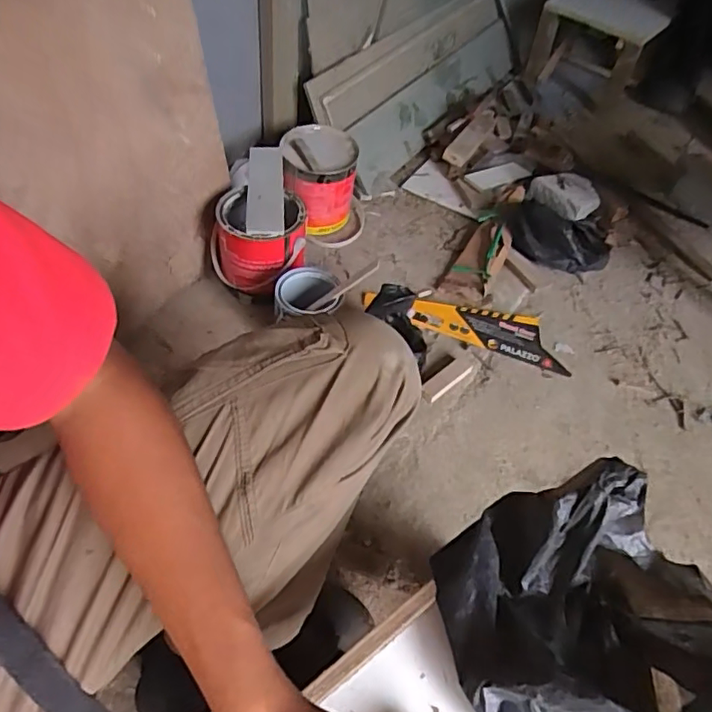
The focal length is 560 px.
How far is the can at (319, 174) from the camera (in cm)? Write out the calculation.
Endpoints: (319, 124), (319, 236)
True size ≈ 22.4 cm
Apparent size = 236 - 124 = 112 px
Distance from the camera = focal length * true size / apparent size = 560 * 22.4 / 112 = 112.0 cm
